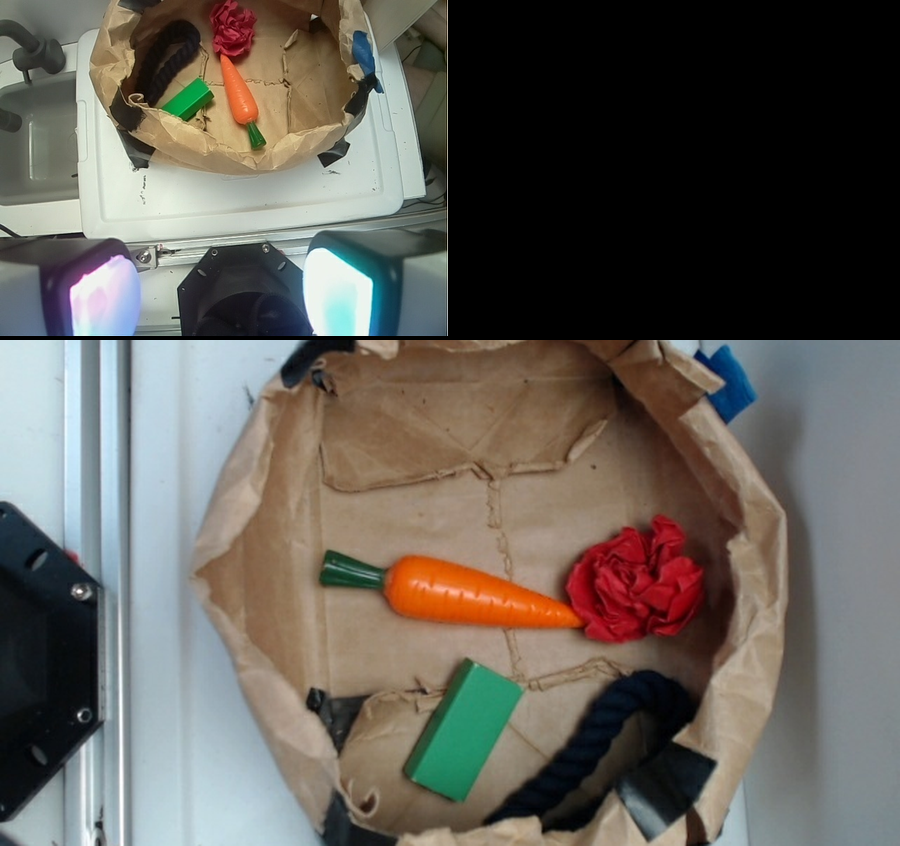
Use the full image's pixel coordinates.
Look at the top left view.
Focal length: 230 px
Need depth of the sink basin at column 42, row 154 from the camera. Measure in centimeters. About 31.1 centimeters.
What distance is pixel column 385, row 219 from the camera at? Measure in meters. 0.271 meters.
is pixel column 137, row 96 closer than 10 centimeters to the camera No.
